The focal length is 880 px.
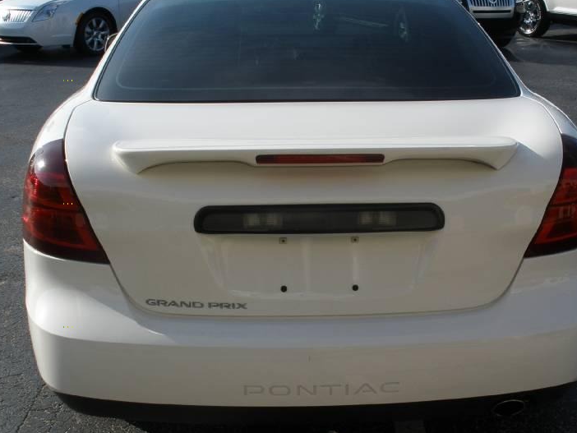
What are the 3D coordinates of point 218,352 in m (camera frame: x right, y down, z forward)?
(-0.21, 0.40, 2.58)

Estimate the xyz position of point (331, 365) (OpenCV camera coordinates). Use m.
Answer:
(0.13, 0.44, 2.58)

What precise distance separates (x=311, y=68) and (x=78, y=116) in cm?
86

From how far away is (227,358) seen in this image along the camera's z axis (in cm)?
258

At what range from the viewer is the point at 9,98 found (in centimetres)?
1086

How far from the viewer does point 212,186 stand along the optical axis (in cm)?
256

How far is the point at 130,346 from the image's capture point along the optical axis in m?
2.61

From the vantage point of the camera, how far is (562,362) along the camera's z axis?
8.85ft

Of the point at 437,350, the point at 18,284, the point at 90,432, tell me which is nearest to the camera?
the point at 437,350

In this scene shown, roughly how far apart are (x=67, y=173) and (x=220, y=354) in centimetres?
72

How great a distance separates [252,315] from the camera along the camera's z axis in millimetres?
2608

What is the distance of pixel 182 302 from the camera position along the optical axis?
2.63 metres

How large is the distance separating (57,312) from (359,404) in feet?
3.16

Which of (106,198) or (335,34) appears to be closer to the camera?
(106,198)

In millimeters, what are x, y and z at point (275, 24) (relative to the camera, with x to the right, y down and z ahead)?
(-51, -780, 3580)

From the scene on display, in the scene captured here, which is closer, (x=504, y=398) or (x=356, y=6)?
(x=504, y=398)

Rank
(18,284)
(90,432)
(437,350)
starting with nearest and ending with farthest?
(437,350), (90,432), (18,284)

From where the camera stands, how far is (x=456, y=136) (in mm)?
2699

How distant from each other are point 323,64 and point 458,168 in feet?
2.92

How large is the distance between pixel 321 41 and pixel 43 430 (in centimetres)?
185

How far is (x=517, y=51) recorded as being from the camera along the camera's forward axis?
14934 millimetres

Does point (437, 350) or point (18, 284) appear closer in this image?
point (437, 350)

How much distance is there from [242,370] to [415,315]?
1.79ft
